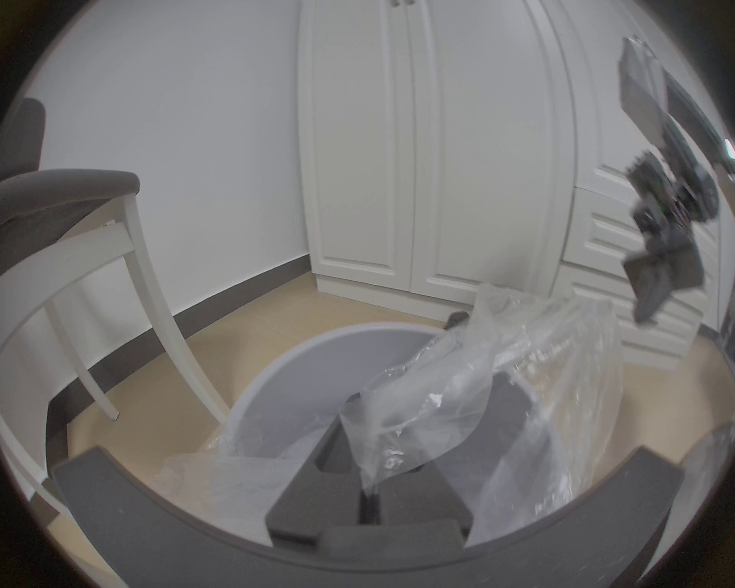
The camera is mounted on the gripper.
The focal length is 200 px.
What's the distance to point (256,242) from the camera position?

721 mm.

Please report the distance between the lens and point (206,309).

580 mm.

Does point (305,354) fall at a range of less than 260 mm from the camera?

Yes.

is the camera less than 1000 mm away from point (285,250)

Yes.

